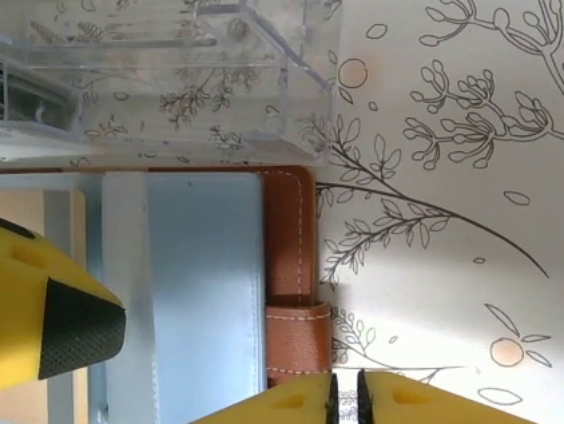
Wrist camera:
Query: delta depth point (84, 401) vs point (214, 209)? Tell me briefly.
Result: Something like 2.9 cm.
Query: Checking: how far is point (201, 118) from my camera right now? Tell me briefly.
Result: I'd say 17.6 cm.
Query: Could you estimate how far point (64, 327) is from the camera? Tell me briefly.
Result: Close to 14.2 cm.
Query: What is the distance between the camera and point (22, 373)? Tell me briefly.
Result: That's 14.2 cm.
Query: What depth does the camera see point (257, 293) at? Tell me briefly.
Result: I'd say 15.4 cm.
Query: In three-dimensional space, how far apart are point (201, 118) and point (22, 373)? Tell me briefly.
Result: Close to 8.9 cm.
